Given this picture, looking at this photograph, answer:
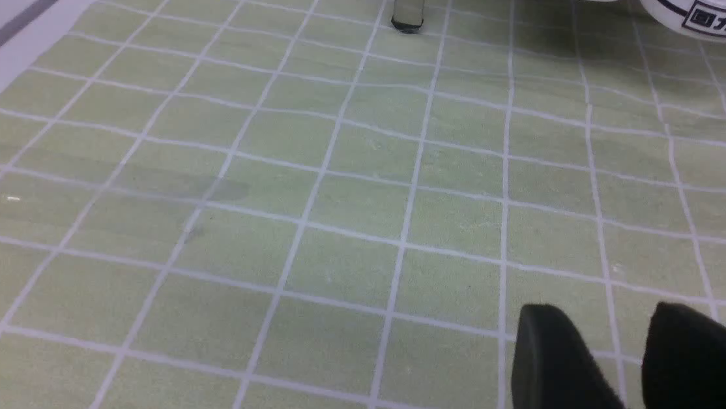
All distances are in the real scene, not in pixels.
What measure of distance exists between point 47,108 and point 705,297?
1.151 ft

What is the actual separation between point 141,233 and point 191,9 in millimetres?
204

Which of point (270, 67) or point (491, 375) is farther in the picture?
point (270, 67)

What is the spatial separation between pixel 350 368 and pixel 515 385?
12.8 centimetres

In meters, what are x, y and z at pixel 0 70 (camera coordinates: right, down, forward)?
(-0.210, -0.078, 0.349)

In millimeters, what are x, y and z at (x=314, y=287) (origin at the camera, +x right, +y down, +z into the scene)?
(-21, 37, 260)

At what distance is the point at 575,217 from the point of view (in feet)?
0.994

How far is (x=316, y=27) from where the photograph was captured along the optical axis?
41.0cm

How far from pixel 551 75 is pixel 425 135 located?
0.115 meters

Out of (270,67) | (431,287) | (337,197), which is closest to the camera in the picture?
(431,287)

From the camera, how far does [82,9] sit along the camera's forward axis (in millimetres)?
402

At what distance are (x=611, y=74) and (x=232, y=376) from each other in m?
0.320

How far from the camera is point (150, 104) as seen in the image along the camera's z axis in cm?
33.8

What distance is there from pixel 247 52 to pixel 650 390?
0.328 meters

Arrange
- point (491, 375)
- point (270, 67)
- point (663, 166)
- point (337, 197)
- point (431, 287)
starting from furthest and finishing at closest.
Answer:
point (270, 67) → point (663, 166) → point (337, 197) → point (431, 287) → point (491, 375)

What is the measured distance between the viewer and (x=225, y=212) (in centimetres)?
28.6

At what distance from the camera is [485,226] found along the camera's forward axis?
0.964 feet

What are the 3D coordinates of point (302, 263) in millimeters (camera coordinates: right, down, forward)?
(-28, 27, 269)

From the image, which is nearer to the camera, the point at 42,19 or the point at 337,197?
the point at 337,197

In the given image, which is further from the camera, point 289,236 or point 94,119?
point 94,119

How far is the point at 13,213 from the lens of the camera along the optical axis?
27.5 centimetres

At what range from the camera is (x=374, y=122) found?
13.53 inches

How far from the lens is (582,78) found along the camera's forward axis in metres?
0.394
